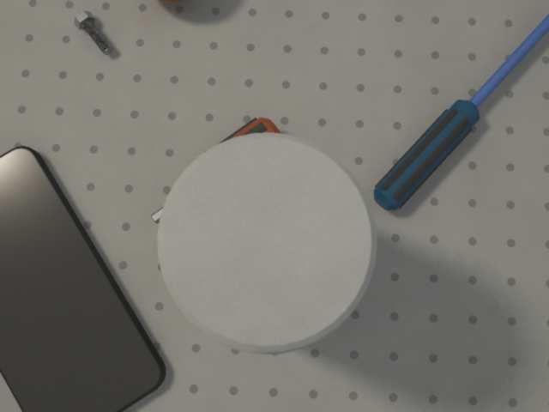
Work out how far the bolt at <92, 30> is from the camera's viewpoint. [m]
0.313m
Work out how far pixel <60, 382> is from the camera's viewpoint. [m]
0.288m
Work out how far pixel <22, 322> is from the camera's viewpoint. [m]
0.292m
